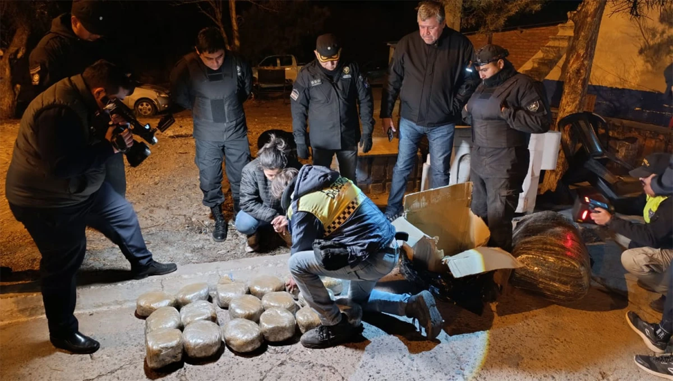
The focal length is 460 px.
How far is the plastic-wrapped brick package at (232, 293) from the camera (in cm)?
340.0
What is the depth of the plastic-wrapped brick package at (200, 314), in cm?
312.9
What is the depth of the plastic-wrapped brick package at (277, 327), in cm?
301.8
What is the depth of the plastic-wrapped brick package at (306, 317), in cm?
312.1
